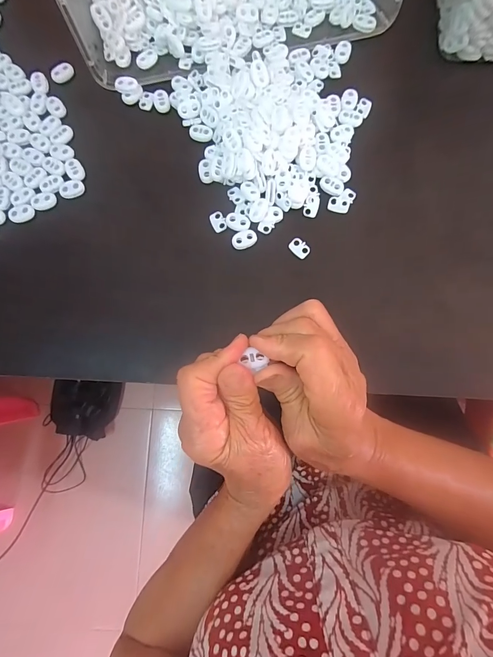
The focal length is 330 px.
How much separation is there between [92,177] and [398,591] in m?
0.400

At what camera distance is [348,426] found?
0.189 metres

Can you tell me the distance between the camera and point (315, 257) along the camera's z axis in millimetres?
295

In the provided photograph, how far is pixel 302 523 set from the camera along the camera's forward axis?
0.290 metres

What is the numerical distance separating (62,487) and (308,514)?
0.942m

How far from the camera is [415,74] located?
331 mm

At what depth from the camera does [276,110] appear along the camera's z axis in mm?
294

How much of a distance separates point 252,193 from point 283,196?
1.11 inches

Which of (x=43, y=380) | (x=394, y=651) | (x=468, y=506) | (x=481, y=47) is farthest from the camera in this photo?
(x=43, y=380)

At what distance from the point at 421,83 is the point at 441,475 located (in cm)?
36.3

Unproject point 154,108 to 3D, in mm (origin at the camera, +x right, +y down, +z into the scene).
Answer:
(-90, -216, 324)

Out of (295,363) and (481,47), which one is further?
(481,47)

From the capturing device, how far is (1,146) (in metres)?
0.312

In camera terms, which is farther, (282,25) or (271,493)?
(282,25)

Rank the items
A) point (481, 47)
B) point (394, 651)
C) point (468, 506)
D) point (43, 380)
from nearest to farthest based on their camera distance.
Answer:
point (394, 651) → point (468, 506) → point (481, 47) → point (43, 380)

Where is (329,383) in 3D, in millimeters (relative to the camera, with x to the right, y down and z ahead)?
(47, 31, 186)

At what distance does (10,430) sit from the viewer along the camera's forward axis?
941 mm

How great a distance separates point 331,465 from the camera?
0.218 m

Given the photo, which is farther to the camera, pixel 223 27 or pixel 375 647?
pixel 223 27

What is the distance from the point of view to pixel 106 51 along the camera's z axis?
320 mm

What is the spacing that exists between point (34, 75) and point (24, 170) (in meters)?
0.103

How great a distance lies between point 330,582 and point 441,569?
0.224 ft

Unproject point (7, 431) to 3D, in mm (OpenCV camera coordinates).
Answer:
(-672, 290, 928)
